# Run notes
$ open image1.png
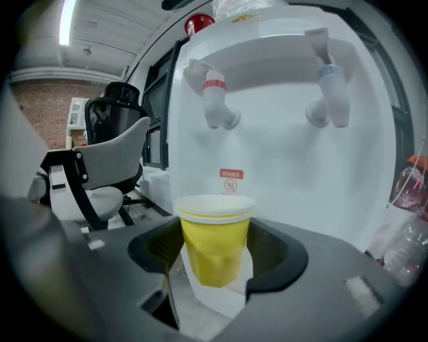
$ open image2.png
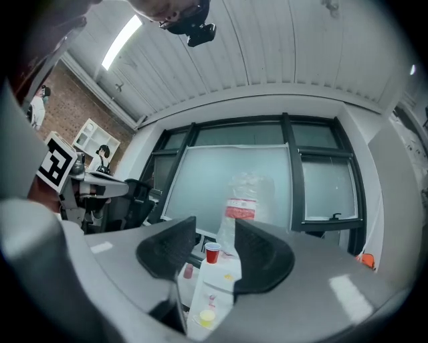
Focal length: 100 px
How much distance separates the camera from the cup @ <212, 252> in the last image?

Close to 0.366 meters.

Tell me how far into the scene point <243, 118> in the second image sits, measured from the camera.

I'd say 1.589 meters.

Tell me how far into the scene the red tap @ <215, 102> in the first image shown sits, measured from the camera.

That's 0.089 meters.

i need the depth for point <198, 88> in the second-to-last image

Close to 0.140 meters.

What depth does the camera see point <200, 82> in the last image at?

I'd say 1.401 meters.

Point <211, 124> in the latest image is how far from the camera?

The camera is 1.853 meters from point <211, 124> in the latest image.

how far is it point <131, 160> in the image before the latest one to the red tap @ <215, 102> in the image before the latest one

I'd say 0.395 meters.

